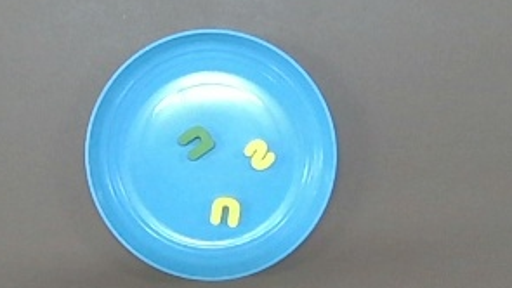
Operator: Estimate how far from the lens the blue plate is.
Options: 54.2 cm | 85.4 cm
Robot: 54.2 cm
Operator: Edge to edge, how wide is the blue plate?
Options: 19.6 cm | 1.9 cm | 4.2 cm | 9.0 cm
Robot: 19.6 cm
